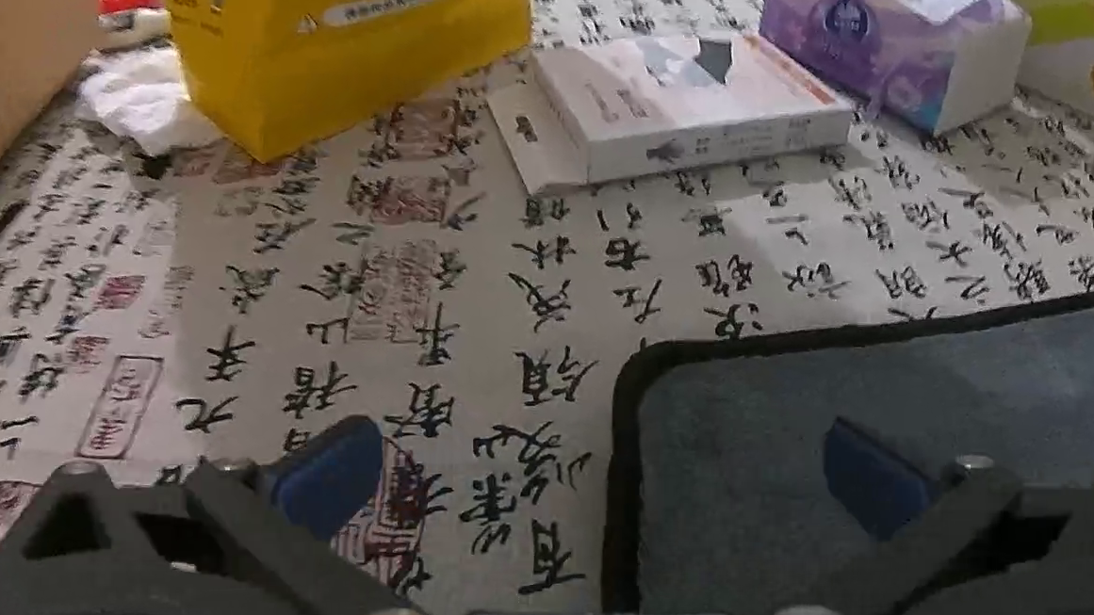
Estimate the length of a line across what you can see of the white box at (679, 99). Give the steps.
Physical size ≈ 15.8 cm
Edge pixels: (499, 128), (816, 78)
Size in pixels = √((816 − 499)² + (128 − 78)²) = 321 px
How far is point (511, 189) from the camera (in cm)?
29.3
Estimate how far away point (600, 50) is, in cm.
34.7
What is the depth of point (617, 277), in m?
0.253
